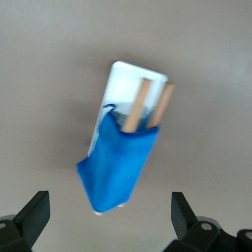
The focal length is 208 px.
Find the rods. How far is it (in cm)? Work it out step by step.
Pixel: (138, 102)
Endpoints: (127, 132), (149, 80)
Span in pixels = √((149 − 127)² + (132 − 80)²) = 56 px
Physical span ≈ 8.0 cm
Distance from the camera = focal length × physical span ÷ span in pixels = 208 × 8.0 ÷ 56 = 29.7 cm
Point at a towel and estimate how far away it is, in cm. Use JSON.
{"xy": [116, 161], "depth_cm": 31.6}
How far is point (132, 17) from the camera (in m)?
0.36
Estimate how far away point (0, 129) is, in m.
0.41
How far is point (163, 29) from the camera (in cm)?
37.8
